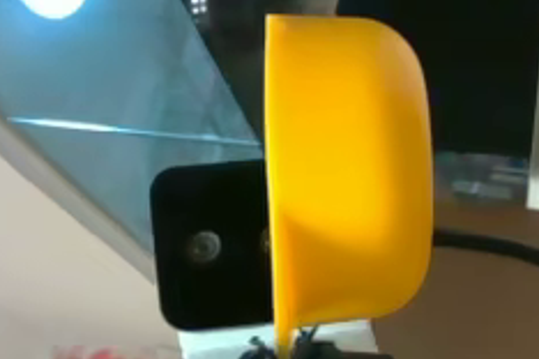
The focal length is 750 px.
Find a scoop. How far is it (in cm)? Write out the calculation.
Position in the image: (348, 153)
Edges: (348, 17), (348, 318)
Size in the image = 318 - 17 = 301 px
Actual size ≈ 5.3 cm
Distance = focal length × actual size / size in the image = 750 × 5.3 / 301 = 13.2 cm
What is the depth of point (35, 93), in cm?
122.7
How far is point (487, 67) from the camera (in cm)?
88.7
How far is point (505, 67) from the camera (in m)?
0.877
